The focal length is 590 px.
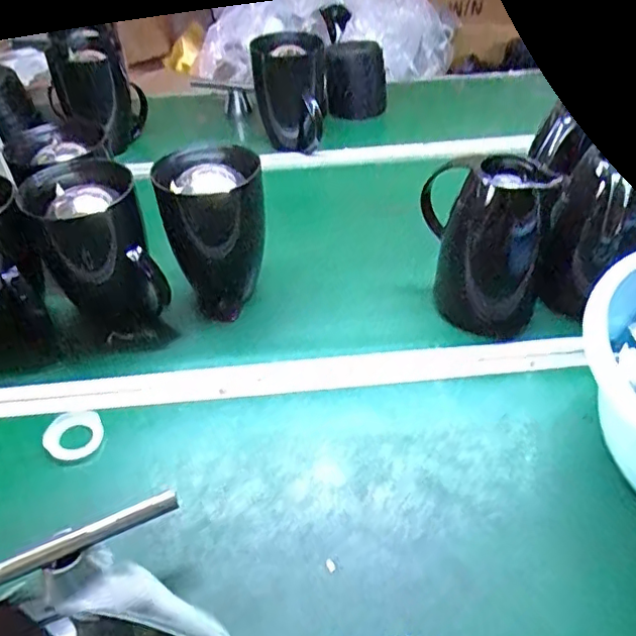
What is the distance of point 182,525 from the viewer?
0.564 meters

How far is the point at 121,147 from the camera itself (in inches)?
46.07

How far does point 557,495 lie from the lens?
0.582 metres

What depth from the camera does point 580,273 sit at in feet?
2.429

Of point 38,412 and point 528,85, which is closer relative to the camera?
point 38,412

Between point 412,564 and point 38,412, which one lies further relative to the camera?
point 38,412

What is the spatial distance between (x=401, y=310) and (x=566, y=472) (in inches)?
12.50

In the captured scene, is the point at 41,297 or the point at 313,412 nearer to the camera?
the point at 313,412

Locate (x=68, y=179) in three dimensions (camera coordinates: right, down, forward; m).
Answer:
(-0.303, -0.168, 0.721)

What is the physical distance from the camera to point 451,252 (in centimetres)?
73.7

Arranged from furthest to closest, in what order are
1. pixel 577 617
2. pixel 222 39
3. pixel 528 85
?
pixel 222 39, pixel 528 85, pixel 577 617

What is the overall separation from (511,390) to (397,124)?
2.770ft

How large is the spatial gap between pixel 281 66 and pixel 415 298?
527 millimetres

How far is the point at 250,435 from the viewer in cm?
63.8

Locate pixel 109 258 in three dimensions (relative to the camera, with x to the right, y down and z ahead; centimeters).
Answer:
(-26.5, -7.5, 75.4)

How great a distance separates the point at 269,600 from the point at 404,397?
0.877ft

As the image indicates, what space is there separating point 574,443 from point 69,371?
581mm

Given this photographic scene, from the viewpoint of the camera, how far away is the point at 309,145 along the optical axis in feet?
3.688

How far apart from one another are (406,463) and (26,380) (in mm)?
449

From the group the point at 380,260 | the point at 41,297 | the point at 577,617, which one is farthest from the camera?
the point at 380,260

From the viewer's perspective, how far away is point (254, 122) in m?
1.320

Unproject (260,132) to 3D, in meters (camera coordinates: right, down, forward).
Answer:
(-0.128, -0.416, 1.334)

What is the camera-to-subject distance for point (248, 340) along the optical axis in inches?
29.79
